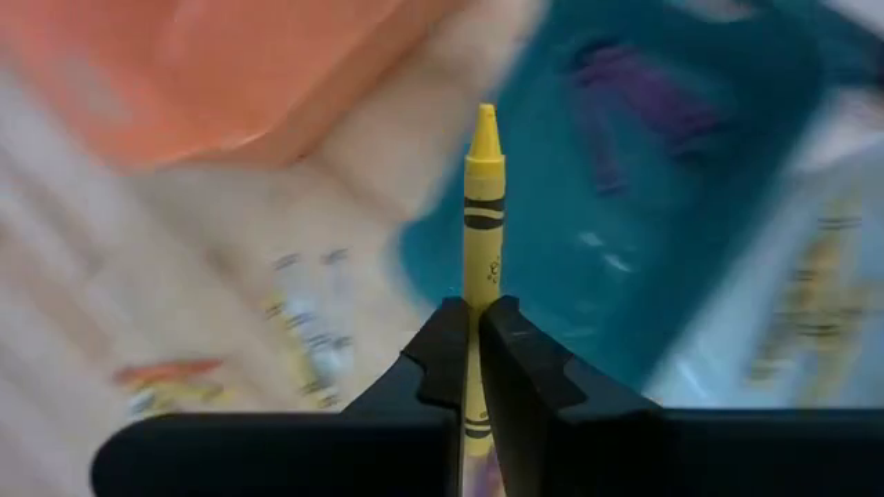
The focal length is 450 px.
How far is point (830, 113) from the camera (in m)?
0.186
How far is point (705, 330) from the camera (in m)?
0.265
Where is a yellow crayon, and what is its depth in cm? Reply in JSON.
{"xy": [484, 174], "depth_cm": 9.2}
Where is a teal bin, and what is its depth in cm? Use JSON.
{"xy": [615, 257], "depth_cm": 27.5}
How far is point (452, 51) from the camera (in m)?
0.300
